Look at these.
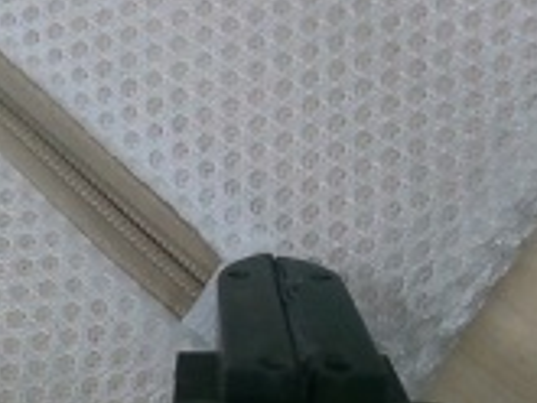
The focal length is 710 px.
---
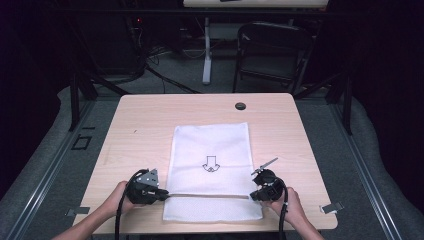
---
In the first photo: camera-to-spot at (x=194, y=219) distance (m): 0.110
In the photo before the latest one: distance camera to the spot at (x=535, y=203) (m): 0.109
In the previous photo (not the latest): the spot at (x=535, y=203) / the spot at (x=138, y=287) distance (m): 0.062
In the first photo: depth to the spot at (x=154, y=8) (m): 0.123
